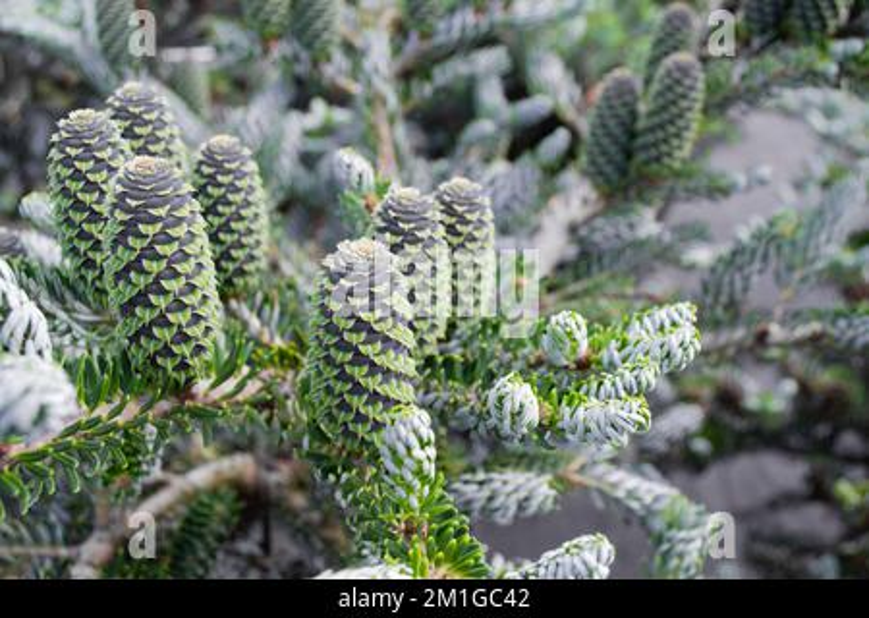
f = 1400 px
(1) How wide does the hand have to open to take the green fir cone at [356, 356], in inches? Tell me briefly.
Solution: Roughly 1.0 inches.
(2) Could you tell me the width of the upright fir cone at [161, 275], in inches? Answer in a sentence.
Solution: That'd be about 1.0 inches.
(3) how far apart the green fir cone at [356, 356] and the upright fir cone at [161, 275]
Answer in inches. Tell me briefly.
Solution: Just about 2.1 inches.
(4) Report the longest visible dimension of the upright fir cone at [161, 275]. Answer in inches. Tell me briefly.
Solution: close to 2.3 inches
